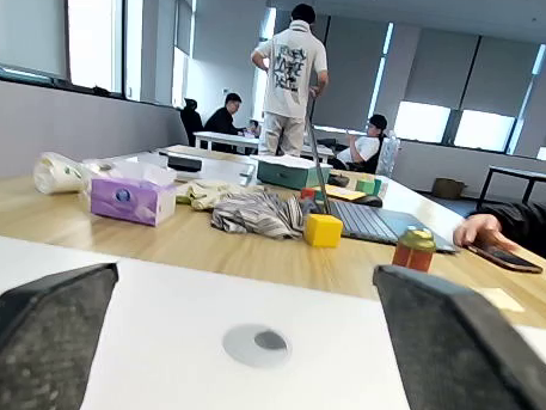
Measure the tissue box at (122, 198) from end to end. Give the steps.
Physical size ≈ 14.2 cm
Opposite edges: (91, 194), (175, 206)
Size in the image = √((175 - 91)² + (206 - 194)²) = 85 px
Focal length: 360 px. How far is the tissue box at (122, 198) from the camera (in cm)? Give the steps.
Distance = focal length × physical size / size in the image = 360 × 14.2 / 85 = 60.1 cm
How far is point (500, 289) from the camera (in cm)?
52.3
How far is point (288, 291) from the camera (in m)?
0.404
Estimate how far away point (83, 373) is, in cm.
7.8
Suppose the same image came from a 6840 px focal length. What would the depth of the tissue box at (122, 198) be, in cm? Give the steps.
Distance = focal length × physical size / size in the image = 6840 × 14.2 / 85 = 1142.7 cm
